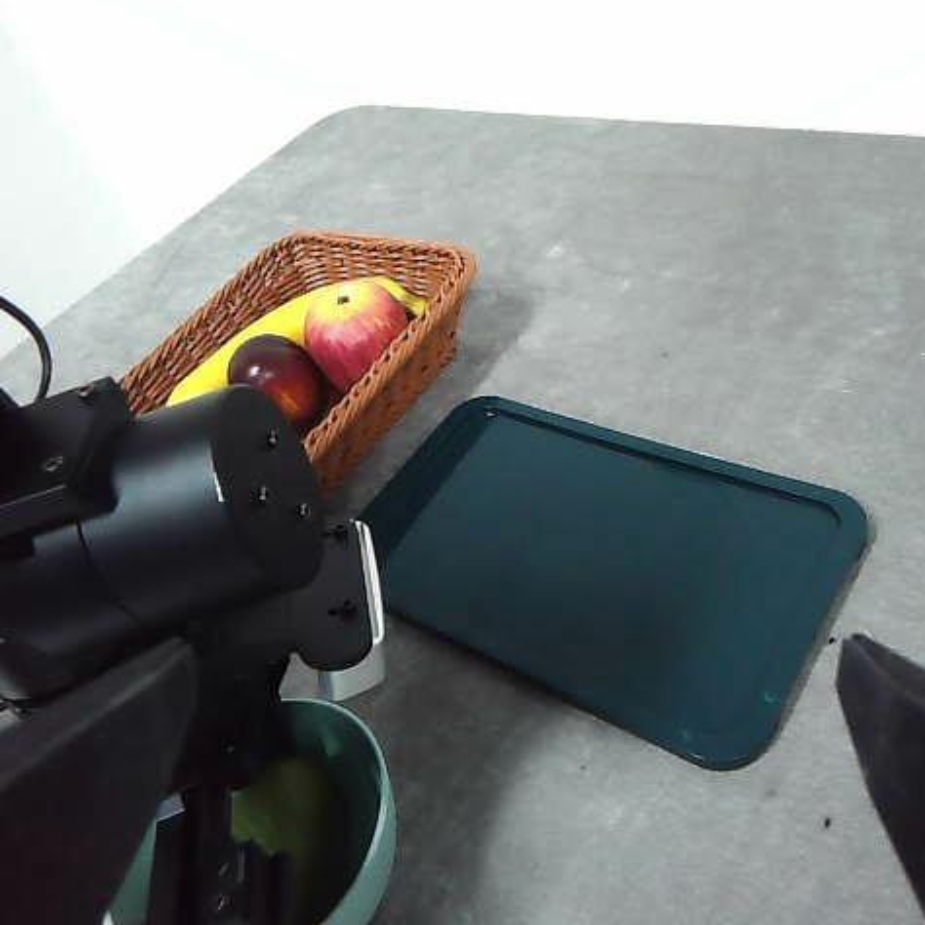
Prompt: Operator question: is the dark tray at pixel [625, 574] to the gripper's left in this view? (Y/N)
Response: N

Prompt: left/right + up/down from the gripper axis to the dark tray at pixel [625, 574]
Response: Go 5.8 cm right and 15.5 cm down.

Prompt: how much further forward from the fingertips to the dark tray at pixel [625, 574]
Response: Close to 30.4 cm.

